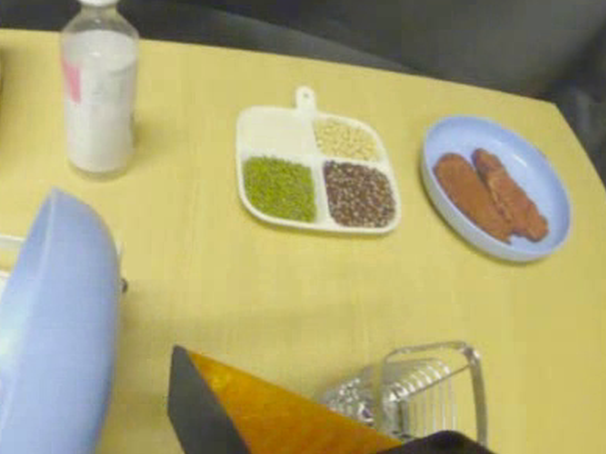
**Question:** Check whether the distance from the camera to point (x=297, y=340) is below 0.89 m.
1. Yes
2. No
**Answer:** 1.

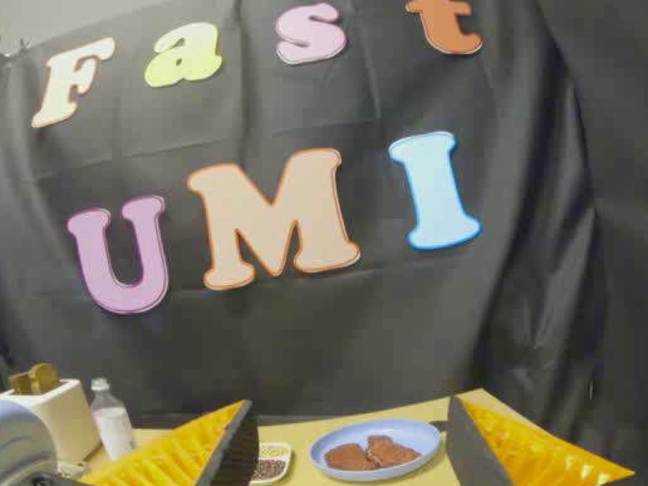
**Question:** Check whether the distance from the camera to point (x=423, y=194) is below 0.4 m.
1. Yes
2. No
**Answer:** 2.

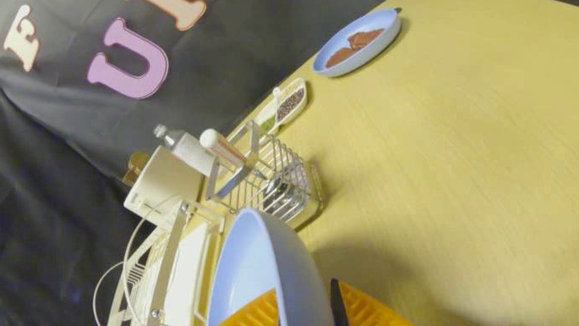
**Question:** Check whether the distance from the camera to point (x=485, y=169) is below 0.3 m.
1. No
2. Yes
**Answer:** 2.

